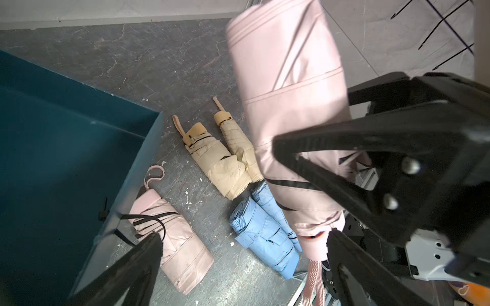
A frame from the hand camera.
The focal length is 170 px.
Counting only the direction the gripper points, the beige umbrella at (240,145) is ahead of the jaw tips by 274 mm.
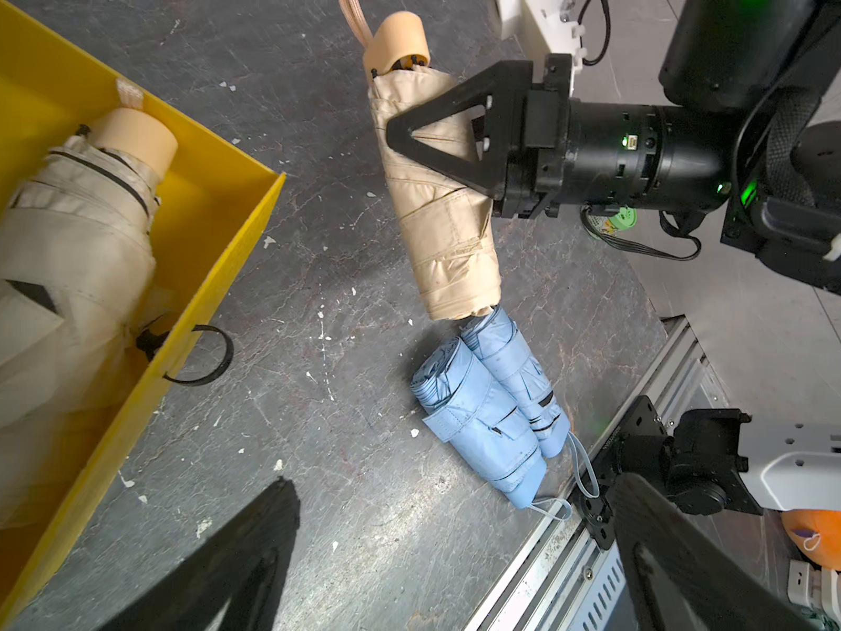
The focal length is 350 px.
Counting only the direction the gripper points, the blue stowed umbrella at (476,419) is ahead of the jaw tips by 175 mm.
